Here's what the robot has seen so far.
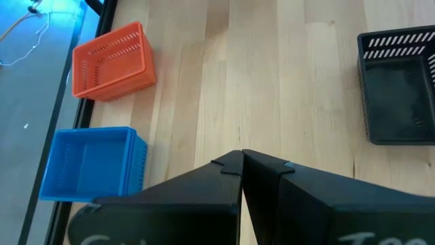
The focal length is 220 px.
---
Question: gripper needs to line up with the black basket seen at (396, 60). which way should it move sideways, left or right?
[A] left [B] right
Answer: [B] right

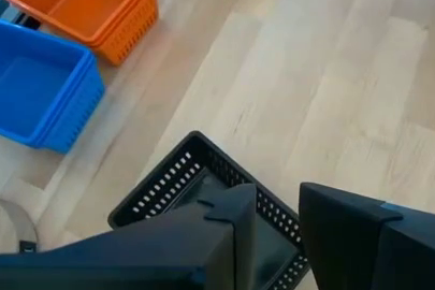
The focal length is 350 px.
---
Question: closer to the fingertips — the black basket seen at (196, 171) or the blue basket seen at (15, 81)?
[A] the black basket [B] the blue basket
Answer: [A] the black basket

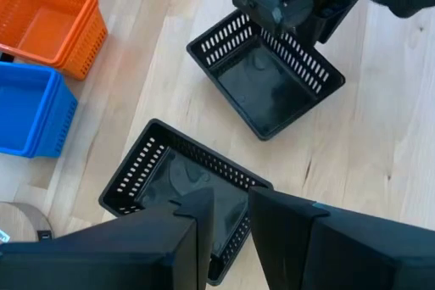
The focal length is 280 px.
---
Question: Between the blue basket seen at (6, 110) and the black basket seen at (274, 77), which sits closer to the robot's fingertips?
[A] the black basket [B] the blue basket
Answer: [A] the black basket

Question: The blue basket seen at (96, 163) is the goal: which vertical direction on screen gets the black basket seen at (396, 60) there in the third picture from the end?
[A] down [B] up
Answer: [A] down

